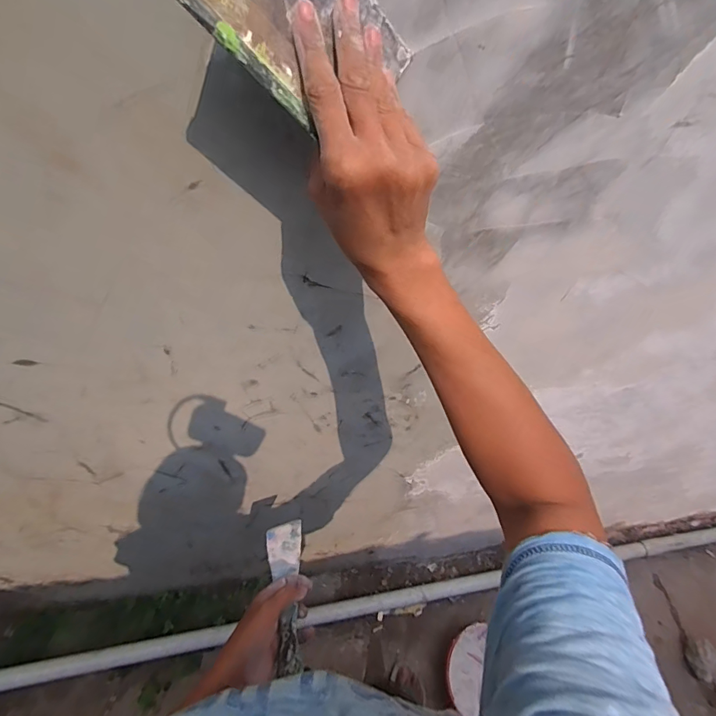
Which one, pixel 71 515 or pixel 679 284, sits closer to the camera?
pixel 679 284

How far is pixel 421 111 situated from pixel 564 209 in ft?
0.58

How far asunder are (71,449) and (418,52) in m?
0.60

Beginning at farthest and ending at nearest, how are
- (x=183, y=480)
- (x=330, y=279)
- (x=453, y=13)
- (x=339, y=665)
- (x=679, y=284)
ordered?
1. (x=339, y=665)
2. (x=183, y=480)
3. (x=679, y=284)
4. (x=330, y=279)
5. (x=453, y=13)

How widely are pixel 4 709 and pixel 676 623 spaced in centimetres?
190.3

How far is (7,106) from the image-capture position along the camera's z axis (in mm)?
270

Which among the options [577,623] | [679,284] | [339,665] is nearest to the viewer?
[577,623]

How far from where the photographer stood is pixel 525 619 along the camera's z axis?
25.4 centimetres

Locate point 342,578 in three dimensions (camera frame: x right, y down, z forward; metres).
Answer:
(-0.049, 0.704, 1.389)

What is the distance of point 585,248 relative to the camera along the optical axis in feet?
1.45

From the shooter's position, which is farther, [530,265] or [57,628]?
[57,628]

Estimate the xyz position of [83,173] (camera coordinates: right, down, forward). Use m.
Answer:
(-0.195, -0.132, 0.310)

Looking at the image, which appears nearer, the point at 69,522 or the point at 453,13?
the point at 453,13

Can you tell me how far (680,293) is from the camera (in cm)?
51.2

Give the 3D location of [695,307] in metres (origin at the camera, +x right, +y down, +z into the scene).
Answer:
(0.419, -0.062, 0.540)

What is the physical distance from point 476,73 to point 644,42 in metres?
0.12

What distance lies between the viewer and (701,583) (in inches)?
57.03

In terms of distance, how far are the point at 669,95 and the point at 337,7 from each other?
10.38 inches

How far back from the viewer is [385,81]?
0.26 meters

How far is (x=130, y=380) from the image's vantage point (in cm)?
49.4

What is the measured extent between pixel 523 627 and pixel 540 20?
1.223 feet

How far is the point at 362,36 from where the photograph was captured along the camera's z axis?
0.25 meters

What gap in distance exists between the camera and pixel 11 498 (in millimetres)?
680
